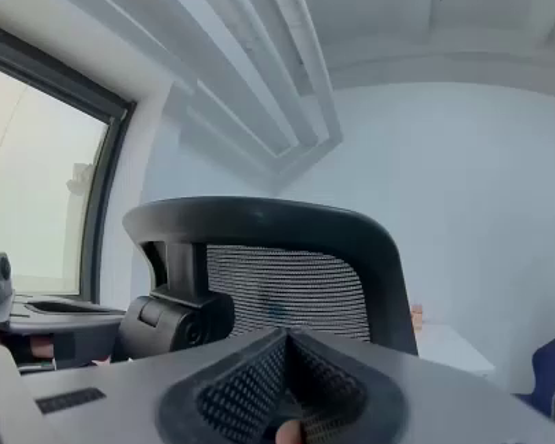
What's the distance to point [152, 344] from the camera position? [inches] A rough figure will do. Point [152, 344] sits about 4 in away.
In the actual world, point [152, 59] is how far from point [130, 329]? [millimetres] Just about 867 mm.
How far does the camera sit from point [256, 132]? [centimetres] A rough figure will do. Somewhere near 133 cm.
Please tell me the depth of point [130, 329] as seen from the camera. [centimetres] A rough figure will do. About 11 cm from the camera.
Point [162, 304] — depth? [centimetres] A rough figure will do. I'd estimate 12 cm.
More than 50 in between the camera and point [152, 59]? no
